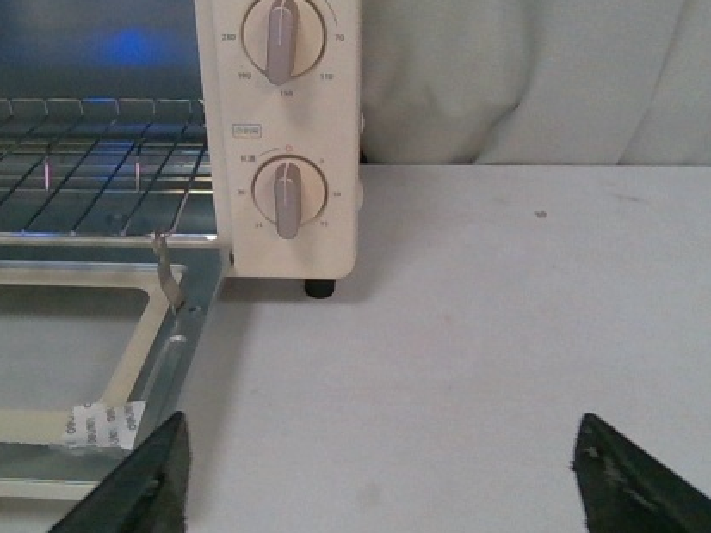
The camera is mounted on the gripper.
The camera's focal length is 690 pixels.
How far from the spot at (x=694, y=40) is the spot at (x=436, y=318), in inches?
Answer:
The 3D distance between the spot at (x=436, y=318) and the spot at (x=694, y=40) comes to 11.9 inches.
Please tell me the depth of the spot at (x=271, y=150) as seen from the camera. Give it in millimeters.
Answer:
The spot at (x=271, y=150) appears at a camera distance of 319 millimeters.
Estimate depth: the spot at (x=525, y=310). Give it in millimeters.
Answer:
The estimated depth of the spot at (x=525, y=310) from the camera is 396 millimeters.
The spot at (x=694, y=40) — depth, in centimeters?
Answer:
The spot at (x=694, y=40) lies at roughly 50.8 centimeters from the camera.
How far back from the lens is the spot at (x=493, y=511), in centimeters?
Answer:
In this image, the depth of the spot at (x=493, y=511) is roughly 27.4 centimeters.
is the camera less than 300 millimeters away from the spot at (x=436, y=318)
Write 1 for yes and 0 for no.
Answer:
0
